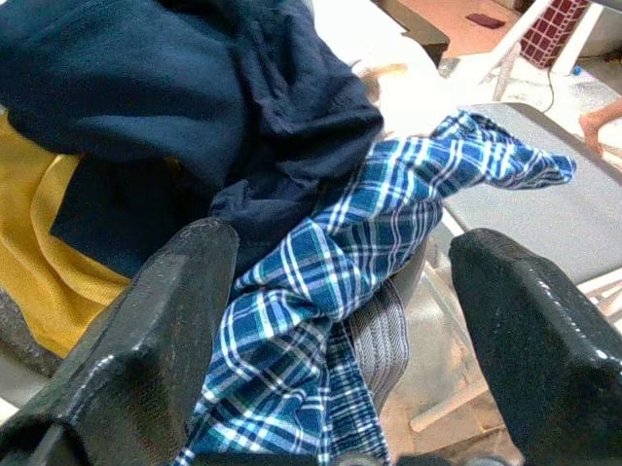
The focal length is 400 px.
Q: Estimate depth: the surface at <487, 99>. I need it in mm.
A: 776 mm
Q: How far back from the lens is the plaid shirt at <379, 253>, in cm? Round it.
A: 19 cm
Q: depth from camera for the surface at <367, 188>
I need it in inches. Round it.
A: 7 in
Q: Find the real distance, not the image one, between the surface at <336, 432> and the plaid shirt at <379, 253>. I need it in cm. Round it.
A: 9 cm
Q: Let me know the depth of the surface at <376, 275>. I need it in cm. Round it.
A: 19 cm
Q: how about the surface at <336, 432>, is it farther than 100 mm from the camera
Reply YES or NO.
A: YES
